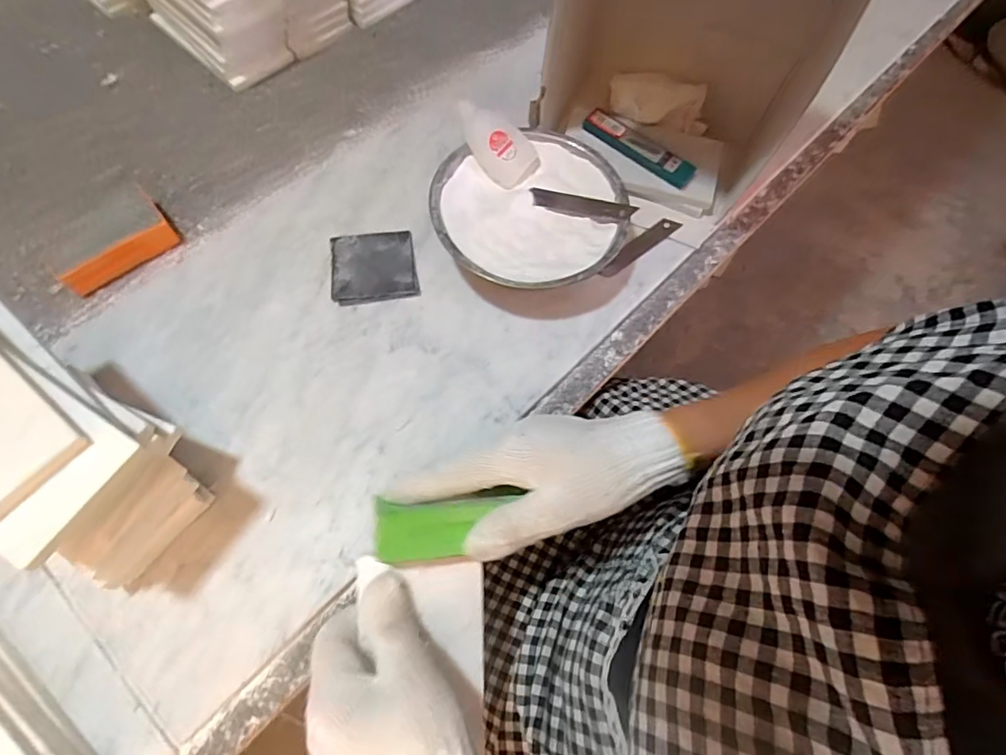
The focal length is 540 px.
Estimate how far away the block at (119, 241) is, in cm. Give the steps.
Endpoints: (56, 278), (166, 217)
True size ≈ 11.0 cm
Size in pixels = √((166 - 56)² + (278 - 217)²) = 126 px
Depth = focal length · true size / size in pixels = 540 · 11.0 / 126 = 47.1 cm
